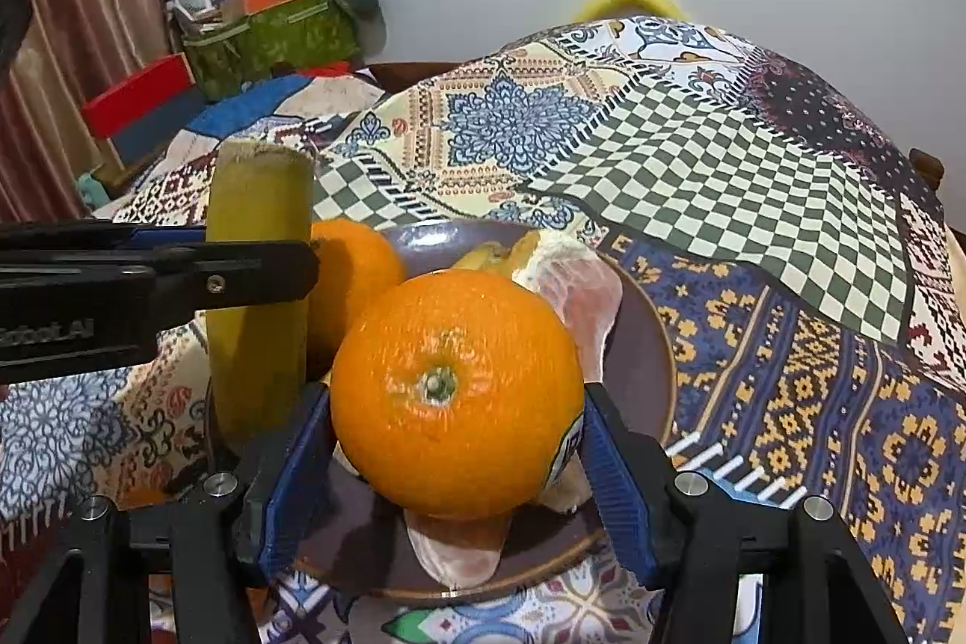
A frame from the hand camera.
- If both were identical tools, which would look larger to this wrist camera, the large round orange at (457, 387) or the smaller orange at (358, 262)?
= the large round orange
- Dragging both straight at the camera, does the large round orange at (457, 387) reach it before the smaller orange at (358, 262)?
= yes
